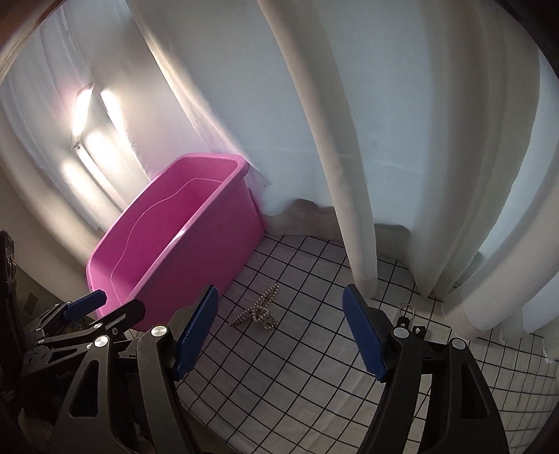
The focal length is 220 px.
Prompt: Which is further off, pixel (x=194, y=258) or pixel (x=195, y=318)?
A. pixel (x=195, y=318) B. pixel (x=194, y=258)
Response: B

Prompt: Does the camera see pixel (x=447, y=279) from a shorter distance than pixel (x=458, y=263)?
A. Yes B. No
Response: B

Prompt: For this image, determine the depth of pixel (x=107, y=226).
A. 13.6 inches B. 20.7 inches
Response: B

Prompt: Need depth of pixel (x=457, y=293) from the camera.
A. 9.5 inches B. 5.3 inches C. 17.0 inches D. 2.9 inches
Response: A

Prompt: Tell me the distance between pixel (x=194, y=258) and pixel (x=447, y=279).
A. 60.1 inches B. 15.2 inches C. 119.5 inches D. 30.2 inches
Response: B

